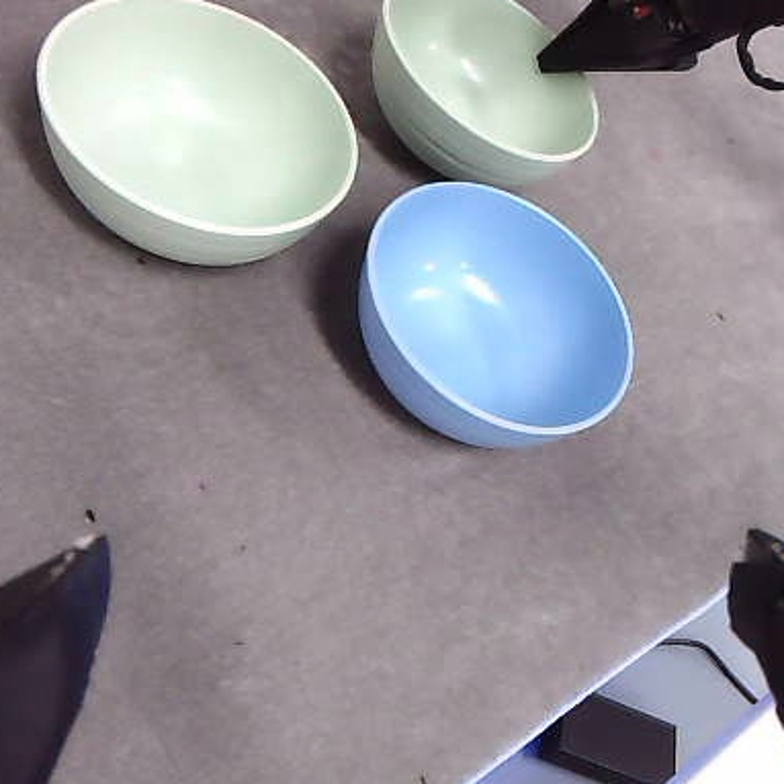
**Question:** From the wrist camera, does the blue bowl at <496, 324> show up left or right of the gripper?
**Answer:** Right

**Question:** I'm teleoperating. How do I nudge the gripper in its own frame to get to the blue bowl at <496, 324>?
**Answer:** Right 36 mm; down 69 mm; forward 341 mm

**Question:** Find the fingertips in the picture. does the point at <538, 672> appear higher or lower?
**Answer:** Lower

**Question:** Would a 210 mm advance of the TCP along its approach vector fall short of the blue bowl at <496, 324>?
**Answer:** Yes

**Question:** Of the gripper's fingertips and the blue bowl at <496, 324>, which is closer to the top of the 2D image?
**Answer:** The blue bowl at <496, 324>

